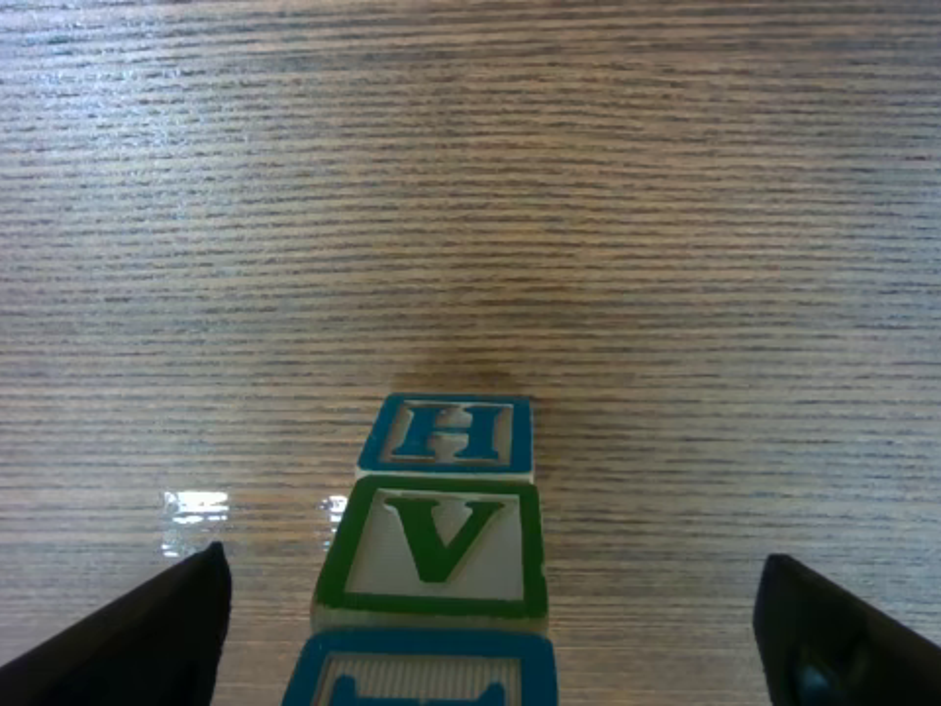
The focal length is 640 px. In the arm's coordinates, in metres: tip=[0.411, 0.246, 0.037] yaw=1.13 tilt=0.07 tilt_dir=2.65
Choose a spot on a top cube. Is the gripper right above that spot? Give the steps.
Top cube: pixel (444, 434)
Where the gripper would land: (492, 440)
Gap right in the image: about -0.008 m
Gap up in the image: about 0.013 m
Image right, in the arm's axes = (cos(yaw), sin(yaw)) = (cos(1.13), sin(1.13)) = (0.427, 0.904)
Image up, in the arm's axes = (-sin(yaw), cos(yaw)) = (-0.904, 0.427)
Move = gap right * image right + gap up * image up = -0.008 * (0.427, 0.904) + 0.013 * (-0.904, 0.427) = (-0.015, -0.002) m
New position = tip + move = (0.411, 0.246) + (-0.015, -0.002) = (0.396, 0.244) m
Distance to move = sqrt((-0.015)^2 + (-0.002)^2) = 0.015 m
Lined up (within 0.02 m)? 0.015 < 0.02, so yes
